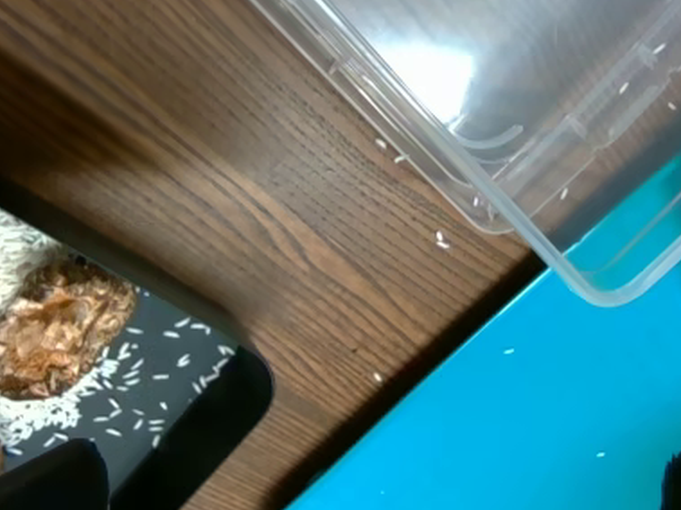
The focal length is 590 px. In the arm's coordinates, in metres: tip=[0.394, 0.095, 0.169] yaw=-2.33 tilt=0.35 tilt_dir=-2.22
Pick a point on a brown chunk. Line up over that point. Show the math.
Brown chunk: pixel (63, 320)
Going straight down, the gripper lands at: (244, 185)
Gap right in the image ≈ -0.073 m
Gap up in the image ≈ -0.039 m
Image right, in the arm's axes = (cos(yaw), sin(yaw)) = (cos(-2.33), sin(-2.33)) = (-0.688, -0.725)
Image up, in the arm's axes = (-sin(yaw), cos(yaw)) = (0.725, -0.688)
Move = gap right × image right + gap up × image up = -0.073 × (-0.688, -0.725) + (-0.039) × (0.725, -0.688) = (0.022, 0.080) m
Goal = tip + move = (0.394, 0.095) + (0.022, 0.080) = (0.416, 0.175) m
Length of the move = √(0.022² + 0.080²) = 0.083 m
Already lined up (within 0.02 m)? 0.083 ≥ 0.02, so no
